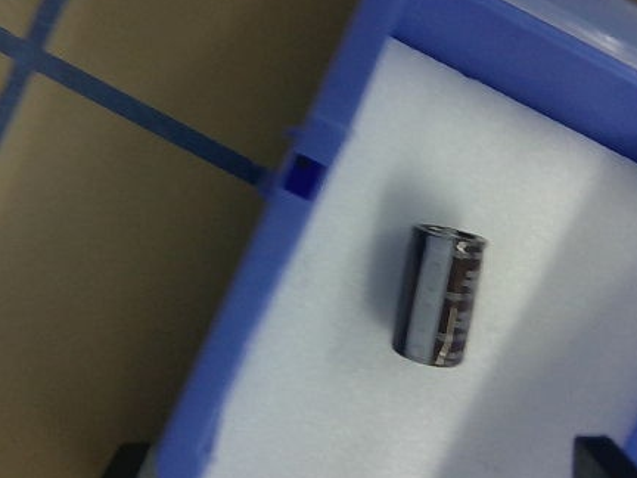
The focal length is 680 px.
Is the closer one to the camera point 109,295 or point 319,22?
point 319,22

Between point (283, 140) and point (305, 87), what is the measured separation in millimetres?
26

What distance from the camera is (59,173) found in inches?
12.11

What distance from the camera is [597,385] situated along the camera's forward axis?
326 mm

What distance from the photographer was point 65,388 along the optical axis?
0.327 metres

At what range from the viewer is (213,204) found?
0.311 meters

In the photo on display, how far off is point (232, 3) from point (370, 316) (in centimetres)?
15.5

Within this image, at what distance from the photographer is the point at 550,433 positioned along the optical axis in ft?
1.084

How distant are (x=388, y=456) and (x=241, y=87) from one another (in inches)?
7.34

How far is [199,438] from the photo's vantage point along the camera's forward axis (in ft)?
0.862

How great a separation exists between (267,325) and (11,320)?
0.120m

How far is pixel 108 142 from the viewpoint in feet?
1.002

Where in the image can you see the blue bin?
(276, 291)

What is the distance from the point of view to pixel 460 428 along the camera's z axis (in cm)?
32.9

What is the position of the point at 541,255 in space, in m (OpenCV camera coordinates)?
(0.102, 0.008, 0.314)

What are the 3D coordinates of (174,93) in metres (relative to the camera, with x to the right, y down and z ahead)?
(-0.065, -0.065, 0.302)

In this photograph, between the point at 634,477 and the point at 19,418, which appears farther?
the point at 19,418

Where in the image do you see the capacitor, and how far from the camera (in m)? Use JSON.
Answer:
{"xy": [440, 297], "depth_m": 0.293}
